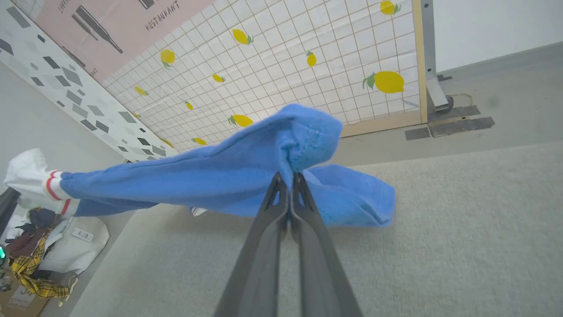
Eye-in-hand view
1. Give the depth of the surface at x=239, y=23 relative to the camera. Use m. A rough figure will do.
about 0.65 m
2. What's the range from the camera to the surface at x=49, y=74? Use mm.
about 1010 mm
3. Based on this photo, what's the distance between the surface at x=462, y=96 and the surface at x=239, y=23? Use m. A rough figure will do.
about 0.79 m
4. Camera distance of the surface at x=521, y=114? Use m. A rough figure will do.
about 0.61 m
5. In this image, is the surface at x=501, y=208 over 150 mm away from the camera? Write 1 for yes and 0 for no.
1
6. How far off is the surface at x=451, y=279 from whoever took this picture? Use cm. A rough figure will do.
about 19 cm
